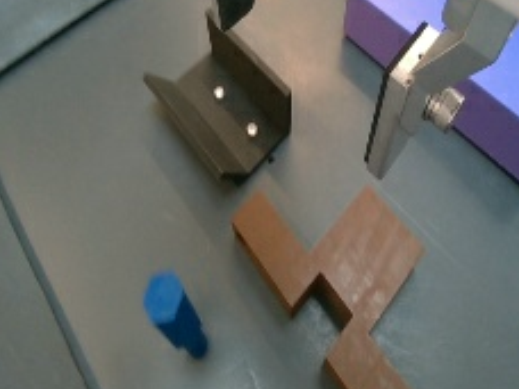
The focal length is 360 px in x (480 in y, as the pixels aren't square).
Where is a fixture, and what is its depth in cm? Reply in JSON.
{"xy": [228, 114], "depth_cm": 36.1}
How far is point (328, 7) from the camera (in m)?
0.44
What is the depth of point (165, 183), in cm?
33.5
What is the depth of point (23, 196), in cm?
32.9
